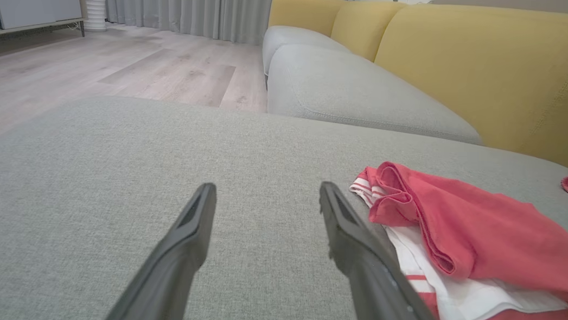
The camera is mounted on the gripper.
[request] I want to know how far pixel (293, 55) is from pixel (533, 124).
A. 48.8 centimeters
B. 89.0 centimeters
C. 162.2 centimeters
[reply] B
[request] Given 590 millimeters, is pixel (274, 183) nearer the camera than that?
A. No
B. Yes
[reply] B
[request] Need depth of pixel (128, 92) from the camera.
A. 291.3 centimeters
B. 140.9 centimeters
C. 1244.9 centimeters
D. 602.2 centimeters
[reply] B
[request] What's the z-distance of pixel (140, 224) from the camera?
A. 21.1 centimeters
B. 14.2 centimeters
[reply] A
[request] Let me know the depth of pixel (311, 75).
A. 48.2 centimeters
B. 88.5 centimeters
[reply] B
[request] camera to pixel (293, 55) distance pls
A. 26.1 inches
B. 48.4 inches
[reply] B
